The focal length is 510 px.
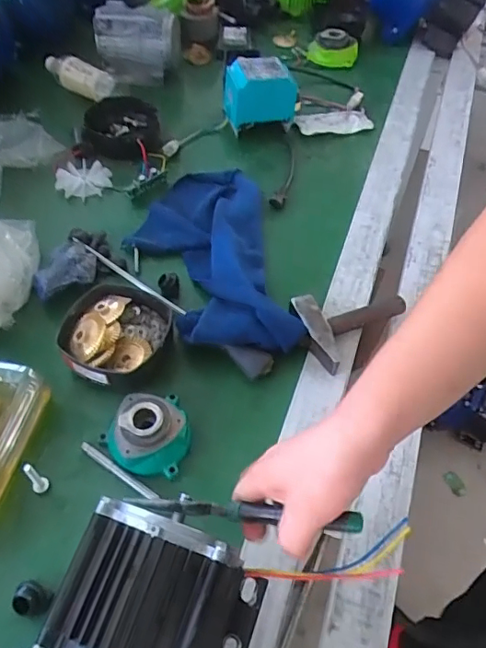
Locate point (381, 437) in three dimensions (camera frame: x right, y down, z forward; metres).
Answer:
(0.099, 0.081, 0.368)

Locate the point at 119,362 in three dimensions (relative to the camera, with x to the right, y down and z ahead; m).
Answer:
(-0.159, 0.049, 0.662)

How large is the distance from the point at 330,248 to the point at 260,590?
0.639m

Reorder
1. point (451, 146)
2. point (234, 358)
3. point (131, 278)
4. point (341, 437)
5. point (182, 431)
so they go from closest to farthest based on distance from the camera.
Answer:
point (341, 437)
point (182, 431)
point (234, 358)
point (131, 278)
point (451, 146)

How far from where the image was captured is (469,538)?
128.2 centimetres

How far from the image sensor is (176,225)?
33.16 inches

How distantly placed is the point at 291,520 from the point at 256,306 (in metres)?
0.351

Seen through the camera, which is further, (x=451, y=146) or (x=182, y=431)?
(x=451, y=146)

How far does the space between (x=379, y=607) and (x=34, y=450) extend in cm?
43.1

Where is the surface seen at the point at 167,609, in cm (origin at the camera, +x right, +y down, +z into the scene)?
(-5.3, 20.1, 36.2)

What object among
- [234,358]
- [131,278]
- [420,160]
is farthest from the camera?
[420,160]

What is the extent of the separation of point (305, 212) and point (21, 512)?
2.177 ft

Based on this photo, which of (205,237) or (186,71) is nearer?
(205,237)

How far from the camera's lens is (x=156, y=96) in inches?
42.46

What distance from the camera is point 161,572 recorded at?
1.205 ft

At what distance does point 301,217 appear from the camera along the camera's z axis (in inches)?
37.17

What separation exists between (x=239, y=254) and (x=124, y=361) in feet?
0.794

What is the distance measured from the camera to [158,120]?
1.042 metres

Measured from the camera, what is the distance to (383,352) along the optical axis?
1.239 feet

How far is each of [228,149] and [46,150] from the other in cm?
35.2

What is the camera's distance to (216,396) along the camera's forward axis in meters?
0.664

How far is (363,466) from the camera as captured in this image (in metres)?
0.364

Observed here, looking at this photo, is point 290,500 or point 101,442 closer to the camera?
point 290,500
